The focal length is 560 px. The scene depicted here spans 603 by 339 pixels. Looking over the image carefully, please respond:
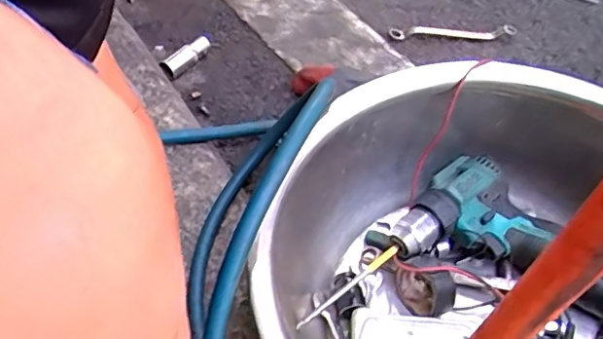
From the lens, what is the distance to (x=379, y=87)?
54.3cm

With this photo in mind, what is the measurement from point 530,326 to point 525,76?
0.293 meters

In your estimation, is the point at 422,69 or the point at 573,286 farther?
the point at 422,69

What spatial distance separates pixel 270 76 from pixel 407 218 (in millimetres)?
308

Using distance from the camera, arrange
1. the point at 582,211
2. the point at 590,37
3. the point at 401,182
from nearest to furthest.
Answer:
the point at 582,211
the point at 401,182
the point at 590,37

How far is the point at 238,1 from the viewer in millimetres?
870

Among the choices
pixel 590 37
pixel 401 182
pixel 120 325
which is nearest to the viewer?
pixel 120 325

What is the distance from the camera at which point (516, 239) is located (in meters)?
0.566

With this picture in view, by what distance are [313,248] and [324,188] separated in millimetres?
66

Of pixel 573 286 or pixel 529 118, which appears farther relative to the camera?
pixel 529 118

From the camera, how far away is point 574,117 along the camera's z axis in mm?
551

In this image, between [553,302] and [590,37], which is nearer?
[553,302]

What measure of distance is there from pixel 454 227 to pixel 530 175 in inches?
4.14

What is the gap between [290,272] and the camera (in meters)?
0.556

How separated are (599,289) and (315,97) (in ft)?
1.060

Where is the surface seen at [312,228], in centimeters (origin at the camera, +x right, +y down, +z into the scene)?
(1.1, 6.0, 57.8)

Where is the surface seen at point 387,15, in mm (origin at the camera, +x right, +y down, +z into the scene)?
(130, -233, 853)

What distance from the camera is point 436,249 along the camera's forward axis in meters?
0.574

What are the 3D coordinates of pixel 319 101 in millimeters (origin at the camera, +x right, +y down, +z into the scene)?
(14, -53, 443)

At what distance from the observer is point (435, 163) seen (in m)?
0.613

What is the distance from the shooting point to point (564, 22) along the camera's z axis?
2.782 feet

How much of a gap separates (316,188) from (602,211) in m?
0.313

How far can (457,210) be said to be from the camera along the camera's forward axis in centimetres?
55.5
